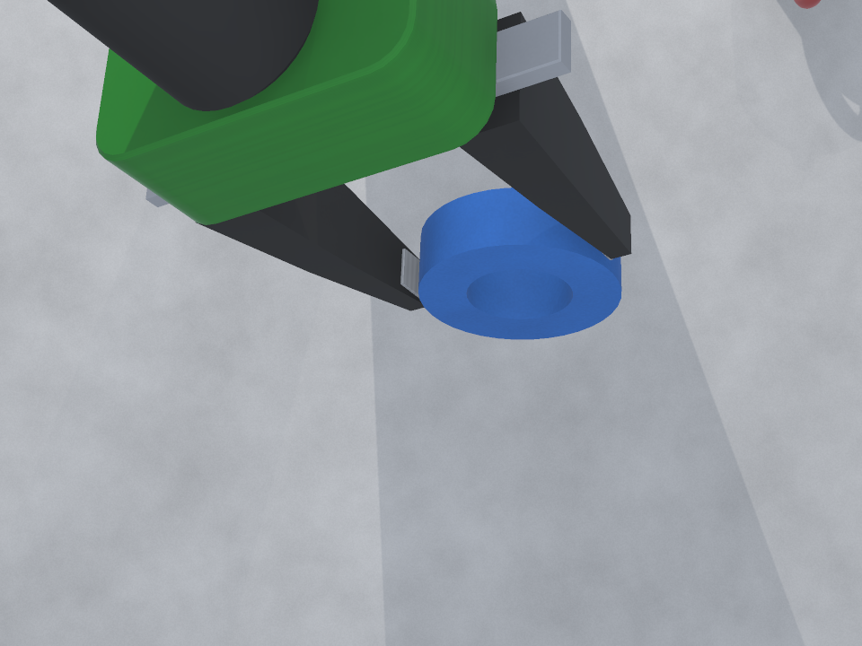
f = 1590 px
Of point (430, 36) and point (417, 412), the more distant from the viewpoint is point (417, 412).
Seen from the camera, point (800, 523) lies at a depth of 808 millimeters.
Point (510, 451) sits 813 millimeters from the camera.
A straight line from point (417, 412) to point (510, 451) would be 51 millimeters long.
Measured from the camera, point (445, 74) is 365 millimeters away.
The range from the camera to point (227, 18) is 350 millimeters.
Point (374, 13) has a depth from the camera of 361 millimeters.
